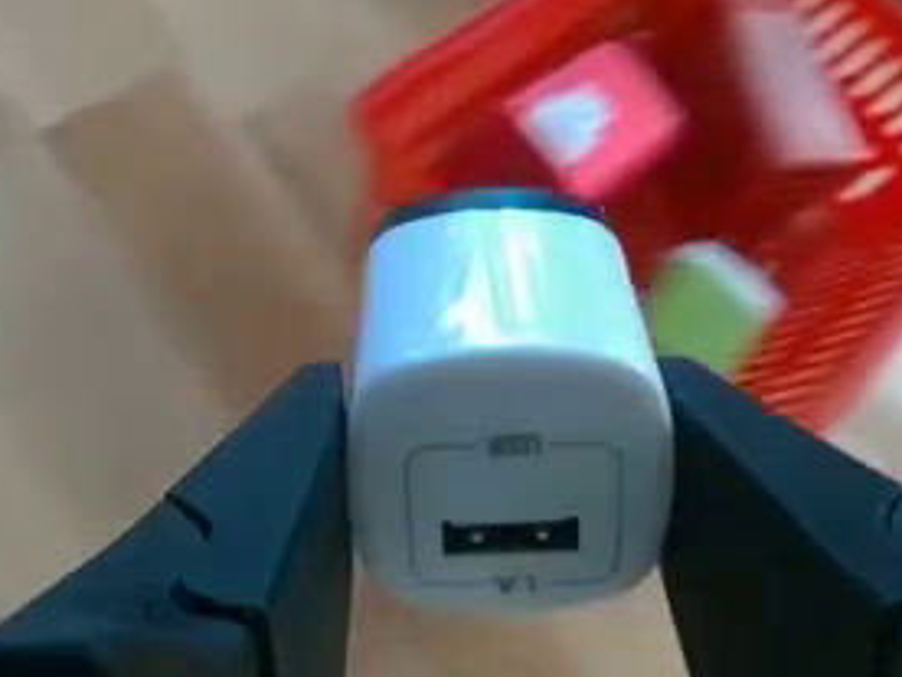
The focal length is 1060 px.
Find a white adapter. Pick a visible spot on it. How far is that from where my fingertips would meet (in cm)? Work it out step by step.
Where the fingertips would meet: at (520, 400), depth ≈ 10.9 cm
White adapter: at (508, 407), depth ≈ 9.0 cm
Ahead = object depth − fingertip depth = 9.0 − 10.9 = -1.9 cm
Right of the fingertips ≈ -0.3 cm
Down from the fingertips ≈ -0.3 cm
Straight-line distance = √(ahead² + right² + down²) = √((-1.9)² + (-0.3)² + (-0.3)²) = 1.9 cm
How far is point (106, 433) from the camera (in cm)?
22.6
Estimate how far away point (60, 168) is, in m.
0.249
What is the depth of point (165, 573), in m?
0.064
